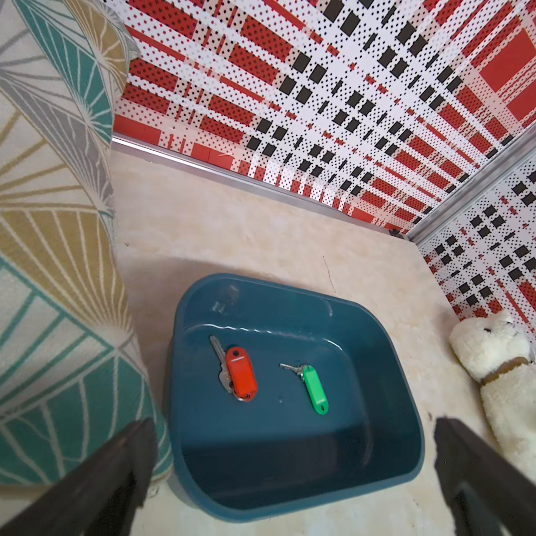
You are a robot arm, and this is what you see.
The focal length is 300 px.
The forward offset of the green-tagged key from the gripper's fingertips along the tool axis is 18.4 centimetres.
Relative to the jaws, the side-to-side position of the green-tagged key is 1.3 centimetres right.
